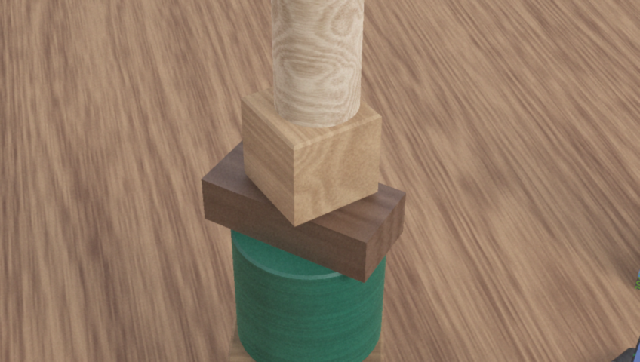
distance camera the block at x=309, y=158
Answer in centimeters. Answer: 31.0 cm
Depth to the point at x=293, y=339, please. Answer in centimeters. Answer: 35.5 cm
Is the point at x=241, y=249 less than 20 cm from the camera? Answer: no
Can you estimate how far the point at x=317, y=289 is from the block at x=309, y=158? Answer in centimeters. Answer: 5.2 cm
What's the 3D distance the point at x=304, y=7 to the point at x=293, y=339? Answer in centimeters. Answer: 12.9 cm
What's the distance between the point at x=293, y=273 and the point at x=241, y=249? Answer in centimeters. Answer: 2.2 cm
